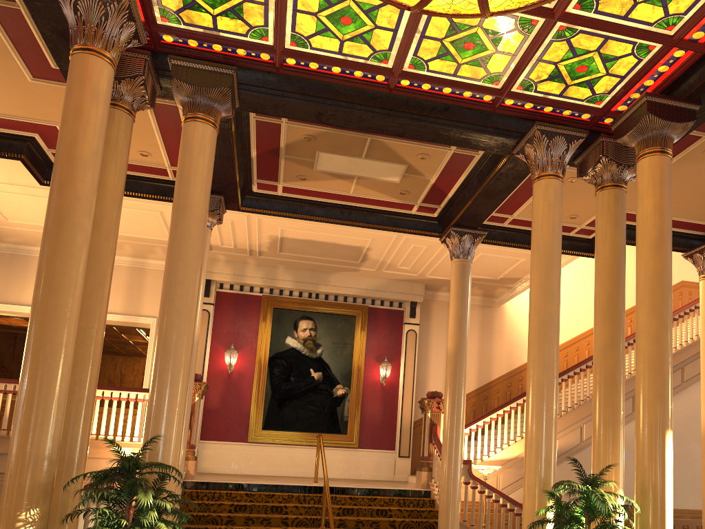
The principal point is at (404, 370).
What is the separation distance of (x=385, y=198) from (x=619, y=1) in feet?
16.0

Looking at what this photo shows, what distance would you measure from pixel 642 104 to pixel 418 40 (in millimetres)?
2429

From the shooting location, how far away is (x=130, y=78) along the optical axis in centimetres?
590

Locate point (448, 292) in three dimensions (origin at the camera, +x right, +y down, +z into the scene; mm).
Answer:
(1222, -2014, 15304)

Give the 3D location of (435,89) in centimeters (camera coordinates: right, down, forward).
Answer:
(36, -319, 678)

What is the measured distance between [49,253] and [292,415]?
365 inches

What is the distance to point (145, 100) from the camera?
6.20 m

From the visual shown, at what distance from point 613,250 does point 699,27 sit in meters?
2.30

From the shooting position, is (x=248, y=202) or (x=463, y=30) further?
(x=248, y=202)

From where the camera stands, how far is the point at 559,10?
5.45 metres

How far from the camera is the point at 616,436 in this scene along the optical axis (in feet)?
21.9

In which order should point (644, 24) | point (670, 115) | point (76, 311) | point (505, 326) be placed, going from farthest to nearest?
point (505, 326) > point (670, 115) > point (644, 24) > point (76, 311)

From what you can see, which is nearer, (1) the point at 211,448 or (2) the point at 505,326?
(1) the point at 211,448

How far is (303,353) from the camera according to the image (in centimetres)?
1414

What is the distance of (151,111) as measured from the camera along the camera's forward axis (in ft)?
24.6

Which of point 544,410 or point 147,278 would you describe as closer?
point 544,410

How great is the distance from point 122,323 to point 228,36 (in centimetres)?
931

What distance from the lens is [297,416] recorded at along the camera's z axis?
1392 centimetres

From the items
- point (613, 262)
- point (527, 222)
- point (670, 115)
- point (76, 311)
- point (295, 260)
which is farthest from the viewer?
point (295, 260)

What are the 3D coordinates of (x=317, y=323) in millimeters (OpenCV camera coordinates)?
(-1975, -1143, 14311)

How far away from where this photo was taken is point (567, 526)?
19.2 ft

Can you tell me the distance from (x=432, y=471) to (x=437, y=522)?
1.28 meters

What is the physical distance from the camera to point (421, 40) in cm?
600
